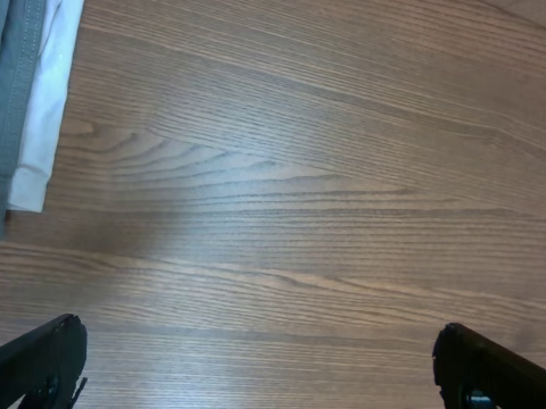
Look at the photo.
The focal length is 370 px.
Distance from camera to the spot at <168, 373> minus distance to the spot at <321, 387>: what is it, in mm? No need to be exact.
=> About -60mm.
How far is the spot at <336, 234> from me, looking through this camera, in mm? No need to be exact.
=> About 439mm.
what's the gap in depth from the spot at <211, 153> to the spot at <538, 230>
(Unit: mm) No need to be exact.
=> About 159mm.
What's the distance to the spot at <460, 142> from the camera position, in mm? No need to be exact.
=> About 489mm.
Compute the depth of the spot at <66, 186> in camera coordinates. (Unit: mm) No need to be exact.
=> About 345mm.
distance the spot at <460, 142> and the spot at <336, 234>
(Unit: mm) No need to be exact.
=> About 213mm.
